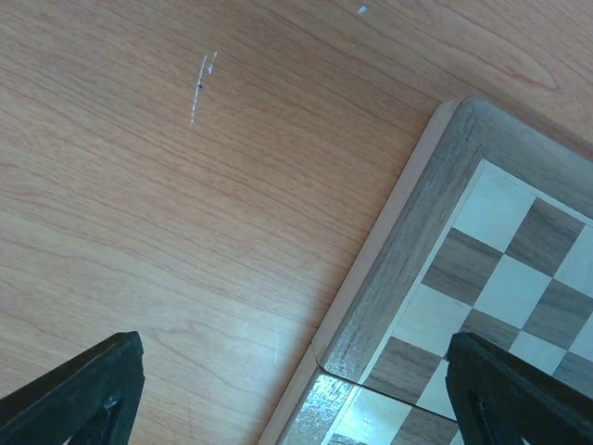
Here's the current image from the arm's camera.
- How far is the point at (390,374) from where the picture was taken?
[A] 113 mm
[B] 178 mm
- B
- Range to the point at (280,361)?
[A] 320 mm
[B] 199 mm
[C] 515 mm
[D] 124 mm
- B
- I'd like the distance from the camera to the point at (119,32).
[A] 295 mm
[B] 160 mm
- B
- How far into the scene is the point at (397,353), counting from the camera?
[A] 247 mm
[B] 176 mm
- B
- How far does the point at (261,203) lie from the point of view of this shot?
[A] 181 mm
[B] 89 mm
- A
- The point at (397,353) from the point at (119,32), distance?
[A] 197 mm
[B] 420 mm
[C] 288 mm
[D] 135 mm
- A
